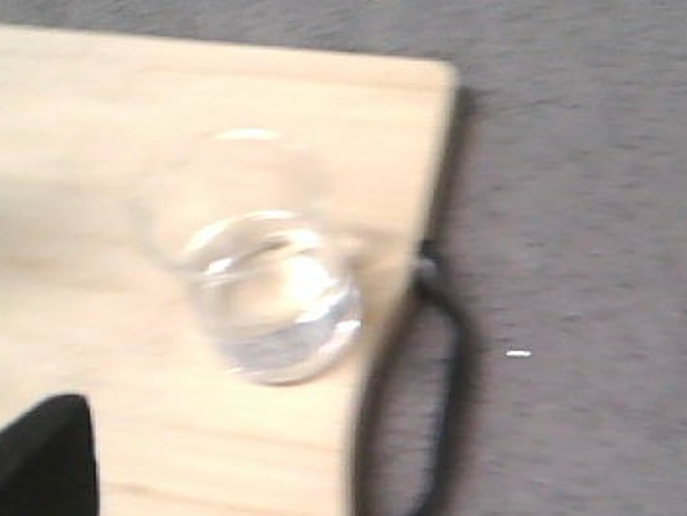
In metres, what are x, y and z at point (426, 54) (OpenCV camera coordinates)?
(0.034, -0.083, 0.376)

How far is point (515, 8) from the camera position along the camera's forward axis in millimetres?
386

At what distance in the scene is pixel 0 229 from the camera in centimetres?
32.8

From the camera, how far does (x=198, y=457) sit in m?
0.266

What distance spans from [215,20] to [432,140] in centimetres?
13.4

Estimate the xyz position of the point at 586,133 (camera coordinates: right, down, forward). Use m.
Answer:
(0.090, -0.046, 0.339)

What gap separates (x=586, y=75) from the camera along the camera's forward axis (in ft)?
1.168

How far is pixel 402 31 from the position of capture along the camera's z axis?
0.386 metres

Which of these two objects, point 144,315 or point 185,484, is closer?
point 185,484

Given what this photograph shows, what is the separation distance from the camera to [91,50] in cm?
37.6

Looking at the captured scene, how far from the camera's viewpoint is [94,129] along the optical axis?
351mm

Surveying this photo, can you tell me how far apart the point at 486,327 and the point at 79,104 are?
0.572ft

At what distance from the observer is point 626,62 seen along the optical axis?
357mm

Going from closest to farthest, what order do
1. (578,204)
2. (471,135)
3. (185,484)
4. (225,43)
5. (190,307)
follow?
(185,484), (190,307), (578,204), (471,135), (225,43)

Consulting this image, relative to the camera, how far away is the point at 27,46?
15.06 inches

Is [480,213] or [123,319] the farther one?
[480,213]

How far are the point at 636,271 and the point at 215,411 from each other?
0.456 feet

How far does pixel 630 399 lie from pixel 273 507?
10.7cm

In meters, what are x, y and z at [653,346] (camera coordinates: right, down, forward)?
(0.095, 0.027, 0.284)

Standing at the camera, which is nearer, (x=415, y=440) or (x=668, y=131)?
(x=415, y=440)

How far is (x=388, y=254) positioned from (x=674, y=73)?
0.143 meters

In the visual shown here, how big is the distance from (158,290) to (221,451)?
0.201ft

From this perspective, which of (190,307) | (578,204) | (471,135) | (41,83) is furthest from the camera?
(41,83)
